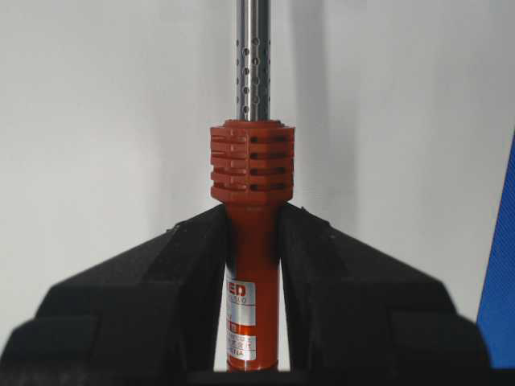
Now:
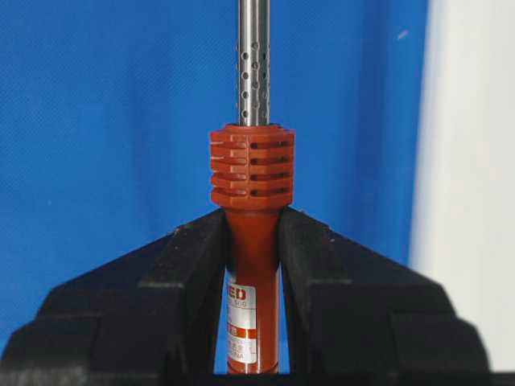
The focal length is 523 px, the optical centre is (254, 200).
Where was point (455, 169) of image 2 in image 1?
out of view
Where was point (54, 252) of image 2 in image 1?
out of view
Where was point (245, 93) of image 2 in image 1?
moved
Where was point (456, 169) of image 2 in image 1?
out of view
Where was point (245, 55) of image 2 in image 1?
moved
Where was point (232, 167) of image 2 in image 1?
moved
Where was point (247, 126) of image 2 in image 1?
moved
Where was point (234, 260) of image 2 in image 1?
moved
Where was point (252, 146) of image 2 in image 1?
moved
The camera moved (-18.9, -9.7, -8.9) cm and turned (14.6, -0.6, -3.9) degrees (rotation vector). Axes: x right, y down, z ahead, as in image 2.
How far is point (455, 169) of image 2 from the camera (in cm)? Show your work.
In image 1: out of view, so can't triangulate
Depth by eye ≈ 25.8 cm
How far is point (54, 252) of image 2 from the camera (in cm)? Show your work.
In image 1: out of view, so can't triangulate
Depth by eye ≈ 23.6 cm
